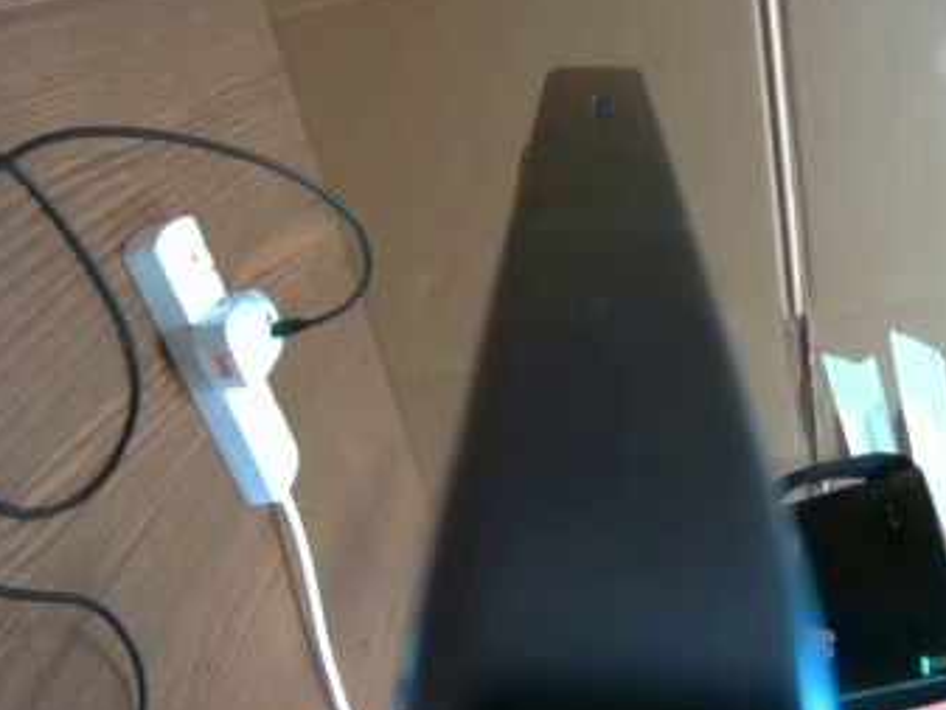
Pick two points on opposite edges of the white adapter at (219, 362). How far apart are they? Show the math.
Actual span ≈ 6.3 cm
Edge pixels: (186, 380), (273, 335)
Apparent span = sqrt((273 - 186)^2 + (380 - 335)^2) = 98 px
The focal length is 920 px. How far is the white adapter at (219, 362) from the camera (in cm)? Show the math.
Depth = focal length * actual span / apparent span = 920 * 6.3 / 98 = 59.1 cm
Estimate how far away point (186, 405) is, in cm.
59.1
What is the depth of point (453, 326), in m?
0.965
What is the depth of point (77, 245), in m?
0.506
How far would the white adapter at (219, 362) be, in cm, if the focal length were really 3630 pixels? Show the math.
Depth = focal length * actual span / apparent span = 3630 * 6.3 / 98 = 233.4 cm
